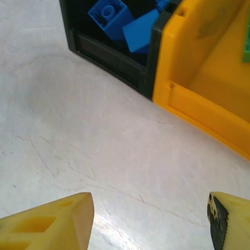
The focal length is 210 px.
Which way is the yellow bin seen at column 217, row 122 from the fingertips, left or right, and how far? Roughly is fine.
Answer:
Around 0.05 m right.
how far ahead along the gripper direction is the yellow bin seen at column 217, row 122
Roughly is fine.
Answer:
0.07 m from the fingertips.
